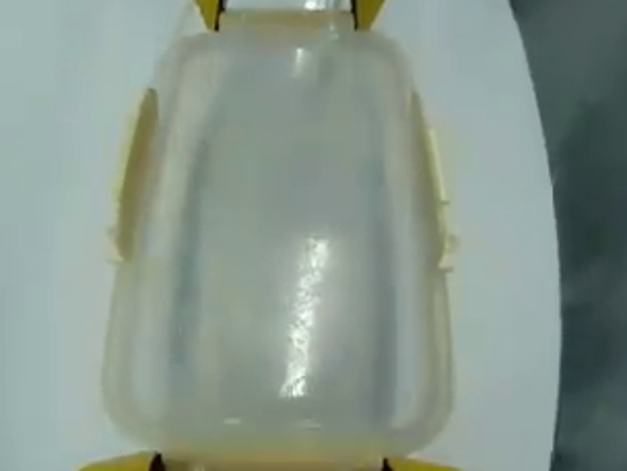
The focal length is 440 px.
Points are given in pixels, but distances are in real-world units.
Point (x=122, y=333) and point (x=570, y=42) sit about 425 mm from each other.
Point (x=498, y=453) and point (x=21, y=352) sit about 263 mm from each other.
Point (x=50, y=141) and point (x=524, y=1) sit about 425 mm from each other.
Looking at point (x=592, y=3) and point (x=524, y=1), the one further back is point (x=524, y=1).
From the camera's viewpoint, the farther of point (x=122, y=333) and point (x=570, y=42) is point (x=570, y=42).
